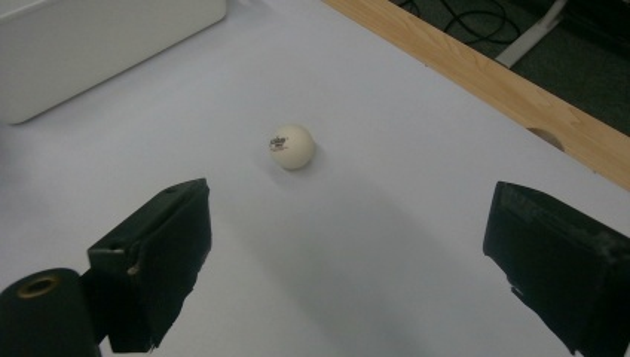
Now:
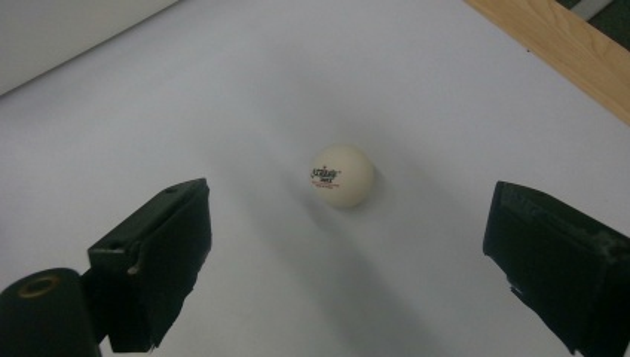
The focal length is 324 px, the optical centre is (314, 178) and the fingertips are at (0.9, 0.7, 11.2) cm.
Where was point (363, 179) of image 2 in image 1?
[305, 146]
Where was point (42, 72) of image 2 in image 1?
[71, 95]
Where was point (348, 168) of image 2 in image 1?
[294, 138]
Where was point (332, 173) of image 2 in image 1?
[282, 140]
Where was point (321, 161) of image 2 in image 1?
[276, 135]
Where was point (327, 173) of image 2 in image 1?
[279, 140]
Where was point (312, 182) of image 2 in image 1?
[270, 149]
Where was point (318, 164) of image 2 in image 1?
[274, 135]
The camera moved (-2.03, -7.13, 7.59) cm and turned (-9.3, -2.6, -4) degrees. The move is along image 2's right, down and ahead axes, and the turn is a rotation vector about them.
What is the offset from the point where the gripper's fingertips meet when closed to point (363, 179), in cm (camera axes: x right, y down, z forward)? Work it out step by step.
Match in image 1: (305, 146)
Lens distortion: small
With the camera's turn undone = (305, 146) rotated by (9.3, 2.6, 4) degrees = (324, 92)
Shift in y = 92 - 179 = -87 px
Pixels from centre = 92 - 178 = -86 px
Depth = (focal length * move down - pixels from centre * move ahead) / shift = (324 * (-7.13) - (-86) * 7.59) / (-87) = (-2310.12 - (-652.74)) / (-87) = -1657.38 / (-87) = 19.1 cm
Right of the camera = (x - centre x) * depth / focal length = (363 - 314) * 19.1 / 324 = 2.9 cm
Down from the camera = (y - centre y) * depth / focal length = (179 - 178) * 19.1 / 324 = 0.1 cm
From the fingertips = (right, down, depth) - fingertips = (2.9, 0.1, 19.1) - (0.9, 0.7, 11.2) = (2.0, -0.6, 7.9) cm
Between the fingers? no
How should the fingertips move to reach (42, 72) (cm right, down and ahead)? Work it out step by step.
Match in image 1: (71, 95)
Lens distortion: small
With the camera's turn undone = (71, 95) rotated by (9.3, 2.6, 4) degrees = (88, 23)
Shift in y = 23 - 72 = -49 px
Pixels from centre = 23 - 178 = -155 px
Depth = (focal length * move down - pixels from centre * move ahead) / shift = (324 * (-7.13) - (-155) * 7.59) / (-49) = (-2310.12 - (-1176.45)) / (-49) = -1133.67 / (-49) = 23.1 cm
Right of the camera: about -19.6 cm
Down from the camera: about -7.6 cm
From the fingertips = (right, down, depth) - fingertips = (-19.6, -7.6, 23.1) - (0.9, 0.7, 11.2) = (-20.5, -8.3, 11.9) cm
Between the fingers? no
